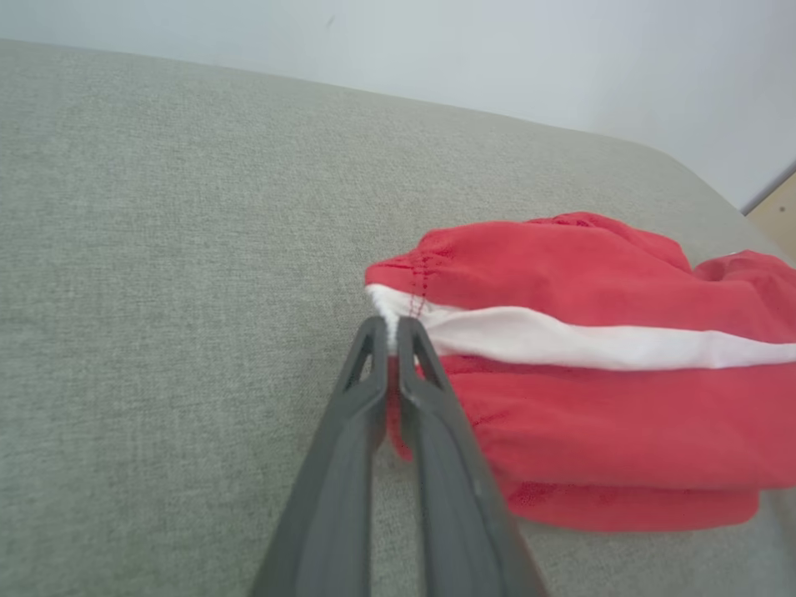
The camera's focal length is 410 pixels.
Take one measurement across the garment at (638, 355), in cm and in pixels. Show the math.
Actual size: about 14.4 cm
Endpoints: (624, 224), (657, 530)
Apparent size = sqrt((657 - 624)^2 + (530 - 224)^2) = 308 px
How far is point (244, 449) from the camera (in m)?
0.130
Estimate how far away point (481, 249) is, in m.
0.132
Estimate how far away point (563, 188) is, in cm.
32.6
